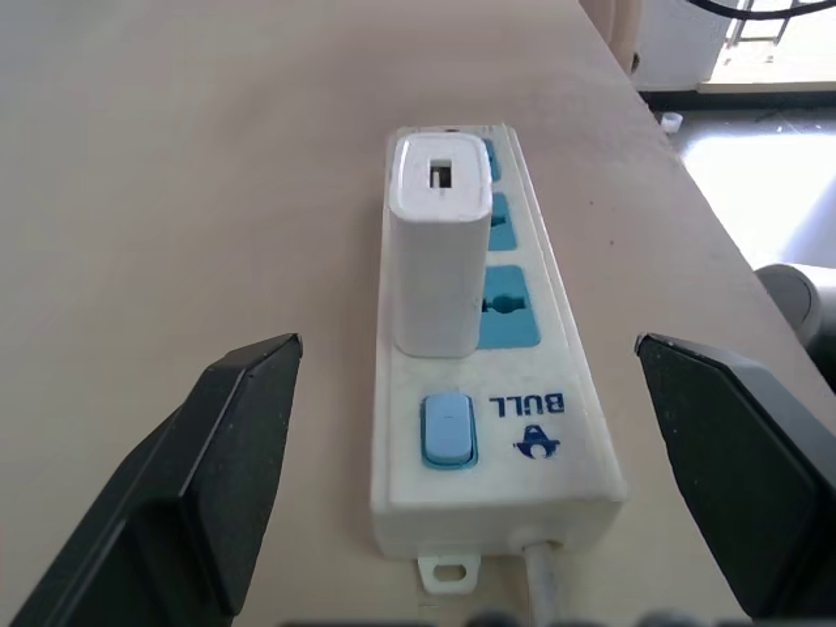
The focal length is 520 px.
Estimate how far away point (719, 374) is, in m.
0.077
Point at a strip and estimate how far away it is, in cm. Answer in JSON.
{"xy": [555, 391], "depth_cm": 12.7}
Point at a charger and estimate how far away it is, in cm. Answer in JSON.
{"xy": [439, 250], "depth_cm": 11.1}
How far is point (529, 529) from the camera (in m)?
0.117
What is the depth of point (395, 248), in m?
0.114
